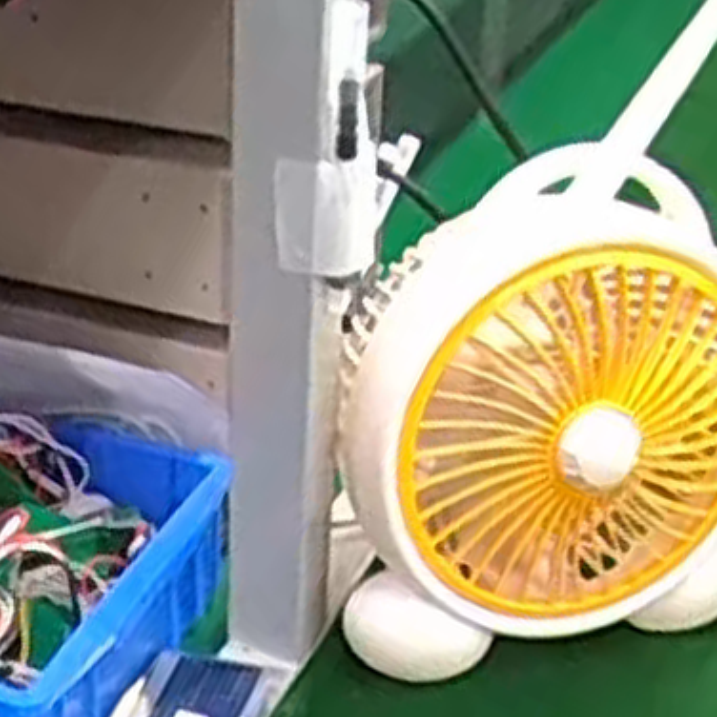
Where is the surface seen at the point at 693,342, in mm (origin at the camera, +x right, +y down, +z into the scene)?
(157, -8, 700)

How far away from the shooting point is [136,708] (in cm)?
68.5

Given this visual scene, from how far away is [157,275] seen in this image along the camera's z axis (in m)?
0.804

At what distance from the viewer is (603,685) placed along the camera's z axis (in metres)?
0.710

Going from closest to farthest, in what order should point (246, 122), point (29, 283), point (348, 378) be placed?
point (246, 122), point (348, 378), point (29, 283)

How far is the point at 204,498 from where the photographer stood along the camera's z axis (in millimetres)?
714

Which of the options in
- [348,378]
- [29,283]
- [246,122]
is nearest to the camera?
[246,122]

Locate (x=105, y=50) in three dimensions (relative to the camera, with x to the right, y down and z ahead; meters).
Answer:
(-0.136, -0.166, 0.768)

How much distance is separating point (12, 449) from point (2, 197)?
0.175 meters

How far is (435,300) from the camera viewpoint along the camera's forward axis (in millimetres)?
723

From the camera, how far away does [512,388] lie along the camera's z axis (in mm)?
672

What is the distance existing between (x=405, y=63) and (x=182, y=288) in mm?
307

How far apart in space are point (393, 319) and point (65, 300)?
0.731 ft

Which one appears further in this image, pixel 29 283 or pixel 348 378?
pixel 29 283

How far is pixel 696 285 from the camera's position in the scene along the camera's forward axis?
0.686 m

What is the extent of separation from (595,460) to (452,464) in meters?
0.066

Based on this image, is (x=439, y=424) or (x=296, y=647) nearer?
(x=439, y=424)

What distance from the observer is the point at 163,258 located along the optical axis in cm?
79.6

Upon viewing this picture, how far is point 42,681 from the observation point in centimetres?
60.3

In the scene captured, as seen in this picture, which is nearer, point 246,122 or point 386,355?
point 246,122

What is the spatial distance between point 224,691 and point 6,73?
36.5 centimetres

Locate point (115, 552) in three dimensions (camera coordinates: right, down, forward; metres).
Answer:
(-0.119, 0.095, 0.697)

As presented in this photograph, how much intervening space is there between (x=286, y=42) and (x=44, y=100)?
10.15 inches
